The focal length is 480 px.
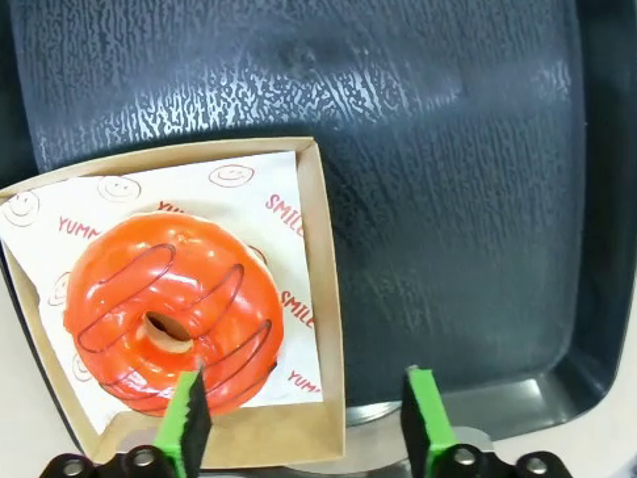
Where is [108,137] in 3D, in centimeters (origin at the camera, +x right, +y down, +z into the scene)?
(-8.8, -4.4, 18.5)

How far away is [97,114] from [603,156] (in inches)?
8.80

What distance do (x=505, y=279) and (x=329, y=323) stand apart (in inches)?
3.56

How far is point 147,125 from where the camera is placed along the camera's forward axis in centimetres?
18.4

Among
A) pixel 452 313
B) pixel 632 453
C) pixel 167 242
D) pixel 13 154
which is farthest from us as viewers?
pixel 632 453

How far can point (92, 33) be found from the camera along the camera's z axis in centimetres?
17.0

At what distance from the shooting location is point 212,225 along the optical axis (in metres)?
0.166

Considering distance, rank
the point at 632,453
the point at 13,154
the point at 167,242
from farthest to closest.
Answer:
the point at 632,453 > the point at 13,154 > the point at 167,242

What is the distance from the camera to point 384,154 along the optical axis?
19.3 cm

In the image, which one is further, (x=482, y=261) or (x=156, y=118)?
(x=482, y=261)

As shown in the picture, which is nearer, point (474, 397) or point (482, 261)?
point (482, 261)

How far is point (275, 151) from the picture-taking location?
0.169m

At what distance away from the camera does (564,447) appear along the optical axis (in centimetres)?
26.5

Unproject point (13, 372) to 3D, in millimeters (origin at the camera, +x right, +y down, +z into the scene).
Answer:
(-177, 76, 231)

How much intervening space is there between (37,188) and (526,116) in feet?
0.665

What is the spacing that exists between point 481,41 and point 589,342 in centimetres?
16.0

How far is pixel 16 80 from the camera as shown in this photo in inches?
6.81

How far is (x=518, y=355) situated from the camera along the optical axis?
9.08 inches

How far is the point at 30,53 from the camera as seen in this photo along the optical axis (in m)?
0.170

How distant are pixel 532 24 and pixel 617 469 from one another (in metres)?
0.312

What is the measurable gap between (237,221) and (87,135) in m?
0.079

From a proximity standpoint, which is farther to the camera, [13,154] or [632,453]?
[632,453]

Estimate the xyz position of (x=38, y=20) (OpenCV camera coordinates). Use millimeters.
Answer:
(-119, -96, 166)
